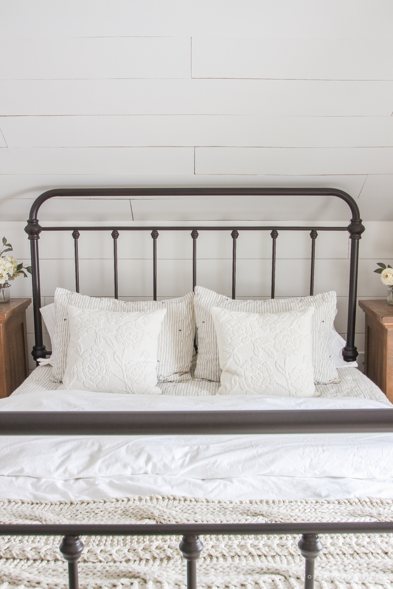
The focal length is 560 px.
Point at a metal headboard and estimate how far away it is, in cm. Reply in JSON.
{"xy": [234, 235], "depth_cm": 282.7}
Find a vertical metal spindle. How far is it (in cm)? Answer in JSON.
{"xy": [154, 263], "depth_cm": 285.0}
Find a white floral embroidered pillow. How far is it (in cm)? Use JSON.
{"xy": [266, 353], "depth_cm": 228.8}
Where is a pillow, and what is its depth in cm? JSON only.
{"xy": [266, 306], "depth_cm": 256.7}
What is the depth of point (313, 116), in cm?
243.4
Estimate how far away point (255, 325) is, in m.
2.34
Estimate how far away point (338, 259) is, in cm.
293.7
